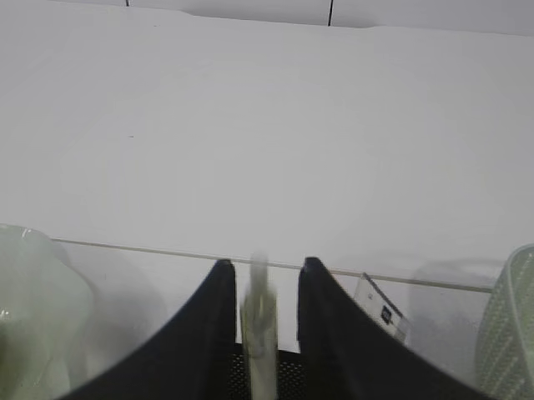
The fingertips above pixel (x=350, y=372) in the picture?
yes
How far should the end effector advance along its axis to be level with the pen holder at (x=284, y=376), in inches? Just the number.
1.3
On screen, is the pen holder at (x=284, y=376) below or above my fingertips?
below
